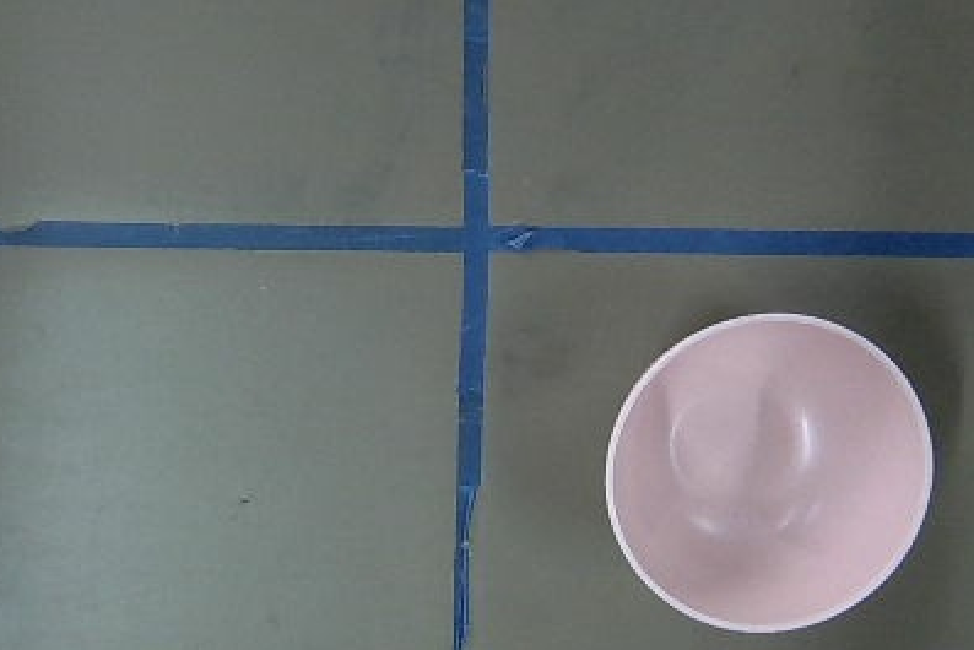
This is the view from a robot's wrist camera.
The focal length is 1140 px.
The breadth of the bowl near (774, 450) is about 12 centimetres.
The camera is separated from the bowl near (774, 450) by 47 centimetres.
